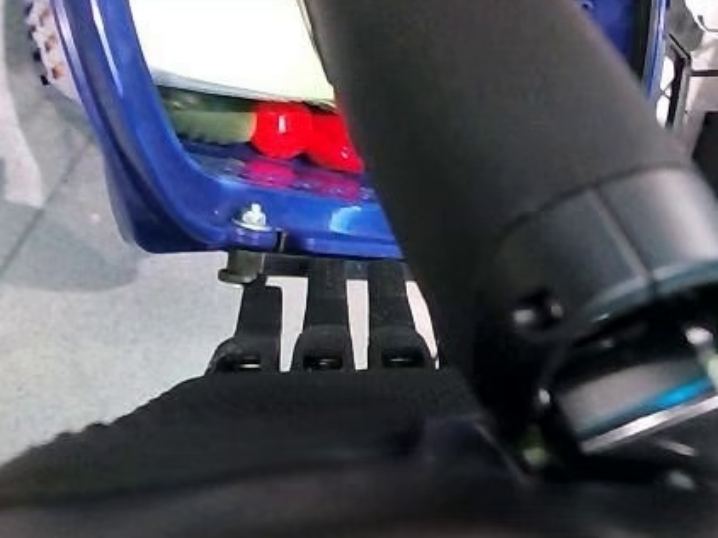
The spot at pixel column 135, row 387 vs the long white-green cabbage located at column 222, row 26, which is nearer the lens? the long white-green cabbage located at column 222, row 26
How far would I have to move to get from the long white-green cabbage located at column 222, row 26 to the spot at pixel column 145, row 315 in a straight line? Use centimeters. 33.2 cm
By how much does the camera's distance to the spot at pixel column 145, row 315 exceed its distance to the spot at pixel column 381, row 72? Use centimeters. 47.3 cm
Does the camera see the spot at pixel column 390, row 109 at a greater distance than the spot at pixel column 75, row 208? no
